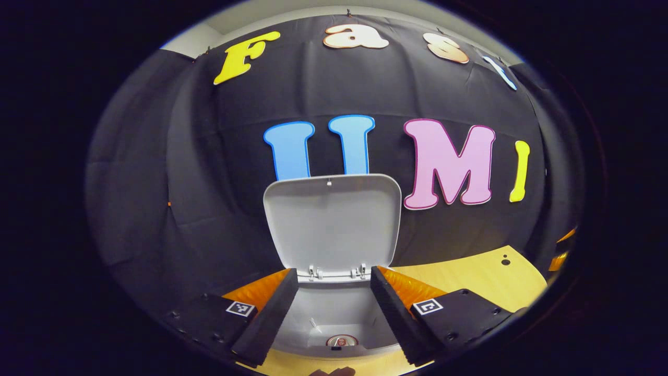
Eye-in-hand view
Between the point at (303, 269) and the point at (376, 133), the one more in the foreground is the point at (303, 269).
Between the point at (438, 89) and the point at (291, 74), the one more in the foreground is the point at (438, 89).
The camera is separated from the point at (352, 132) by 17 in.
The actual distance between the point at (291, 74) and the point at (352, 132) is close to 12 in.
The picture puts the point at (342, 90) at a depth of 16 in.
